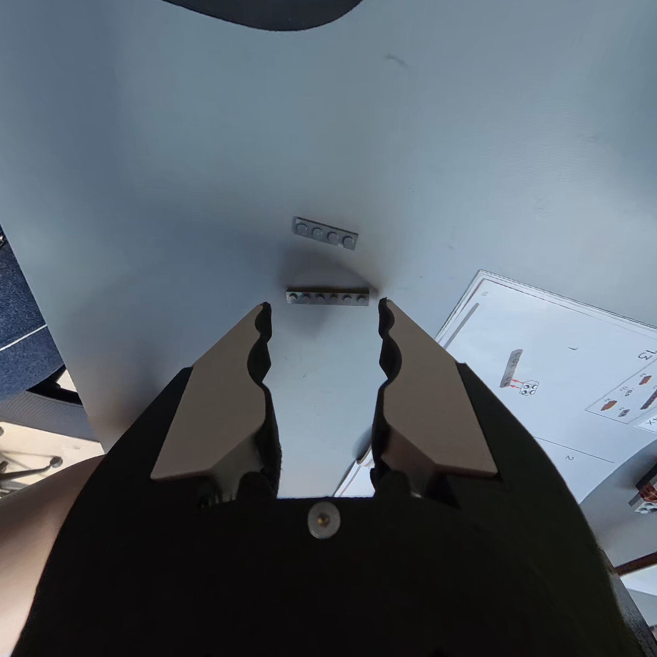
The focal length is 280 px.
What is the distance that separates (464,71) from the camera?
0.101m

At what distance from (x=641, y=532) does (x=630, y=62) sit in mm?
380

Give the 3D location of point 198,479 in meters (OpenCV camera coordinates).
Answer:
(-0.029, 0.033, 0.061)

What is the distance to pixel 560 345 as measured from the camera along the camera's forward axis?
161 mm

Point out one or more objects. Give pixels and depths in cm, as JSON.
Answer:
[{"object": "four-stud grey plate", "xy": [325, 233], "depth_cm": 14.0}, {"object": "six-stud grey plate", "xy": [327, 298], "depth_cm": 15.9}, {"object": "pale table", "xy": [178, 160], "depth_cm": 13.0}, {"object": "instruction booklet", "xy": [554, 341], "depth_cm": 16.0}]

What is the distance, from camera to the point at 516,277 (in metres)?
0.142

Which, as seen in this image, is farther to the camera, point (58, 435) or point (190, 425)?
point (58, 435)

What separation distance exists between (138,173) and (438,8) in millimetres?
141

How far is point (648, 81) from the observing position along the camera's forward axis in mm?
97

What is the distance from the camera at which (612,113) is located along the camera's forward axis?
0.103 m

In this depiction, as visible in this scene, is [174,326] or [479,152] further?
[174,326]

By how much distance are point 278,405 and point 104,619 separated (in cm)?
18.4

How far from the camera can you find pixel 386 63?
103mm

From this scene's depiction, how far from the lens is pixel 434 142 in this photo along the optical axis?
4.51 inches

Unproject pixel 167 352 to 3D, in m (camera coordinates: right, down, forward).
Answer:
(-0.118, 0.018, 0.203)

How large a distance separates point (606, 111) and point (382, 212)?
8.7 centimetres

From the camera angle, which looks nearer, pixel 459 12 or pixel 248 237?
pixel 459 12

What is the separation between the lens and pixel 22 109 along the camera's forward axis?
125 millimetres
